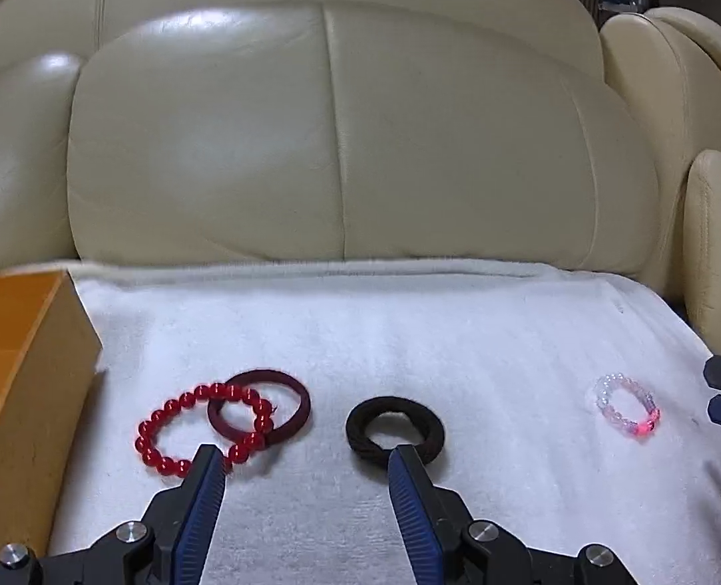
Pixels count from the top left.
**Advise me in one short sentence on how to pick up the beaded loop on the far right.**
Pinch it gently and lift slowly so that its string isn't strained.

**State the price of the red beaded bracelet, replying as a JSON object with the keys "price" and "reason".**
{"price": null, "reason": "The photo does not show what the bracelet costs, so I can't tell."}

**Checking: how far is point (447, 69) from my camera right now?**
around 33.3 centimeters

**What distance separates the big cream leather sofa at (323, 133) from the camera?**
around 30.4 centimeters

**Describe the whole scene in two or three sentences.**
Several ring-shaped bands and beaded bracelets lie on a white fabric cover in front of a cream padded backrest. A red beaded loop overlaps a dark maroon band on the left, a black band sits near the middle, and a clear and pink beaded loop lies on the right. Part of a wooden box is visible at the left edge, and the gripper's dark jaws reach in from the bottom.

**Range to the white fluffy towel at (370, 332)?**
around 26.7 centimeters

